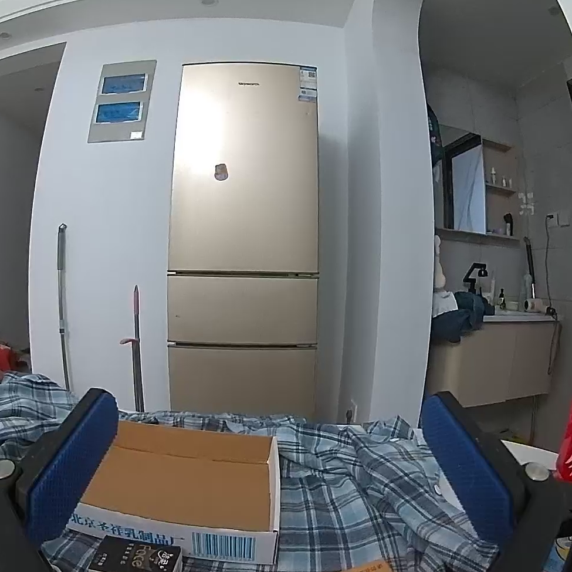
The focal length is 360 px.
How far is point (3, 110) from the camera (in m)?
2.377
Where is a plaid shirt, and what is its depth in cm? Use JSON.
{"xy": [361, 498], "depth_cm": 30.5}
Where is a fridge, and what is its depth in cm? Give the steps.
Pixel: (244, 193)
Edges: (169, 238), (317, 241)
Apparent span = sqrt((317 - 169)**2 + (241 - 238)**2) = 148 px
True span ~ 51.1 cm
Distance from the camera = focal length * true span / apparent span = 360 * 51.1 / 148 = 124.3 cm
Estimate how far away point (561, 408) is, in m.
1.412
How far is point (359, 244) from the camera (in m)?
1.582
